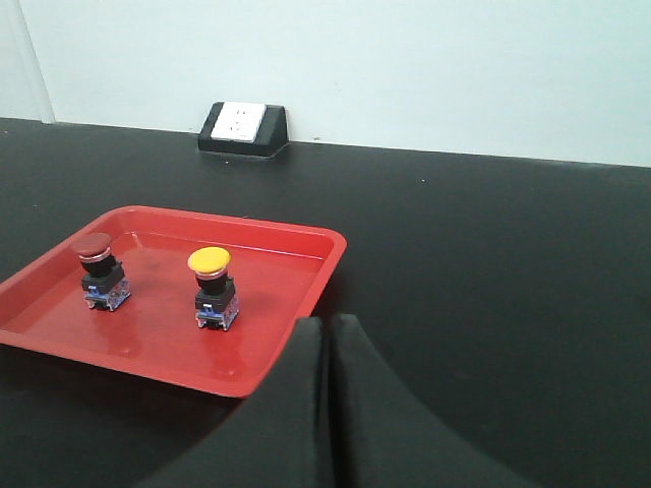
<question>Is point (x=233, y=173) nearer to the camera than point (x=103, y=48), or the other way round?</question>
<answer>Point (x=233, y=173) is the nearer one.</answer>
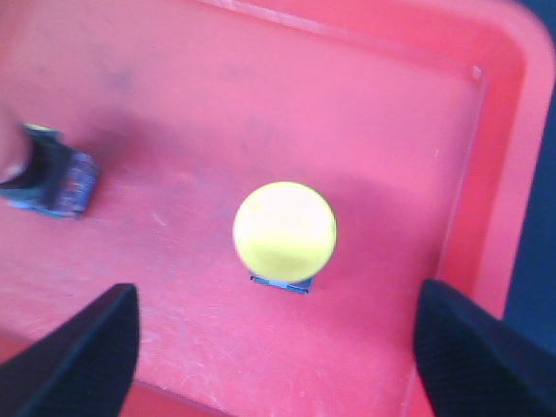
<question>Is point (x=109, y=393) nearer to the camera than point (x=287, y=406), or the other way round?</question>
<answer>Point (x=109, y=393) is the nearer one.</answer>
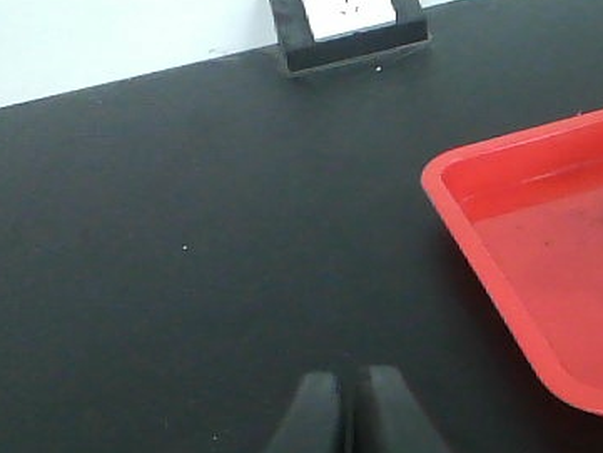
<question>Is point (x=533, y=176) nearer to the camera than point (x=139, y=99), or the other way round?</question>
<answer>Point (x=533, y=176) is the nearer one.</answer>
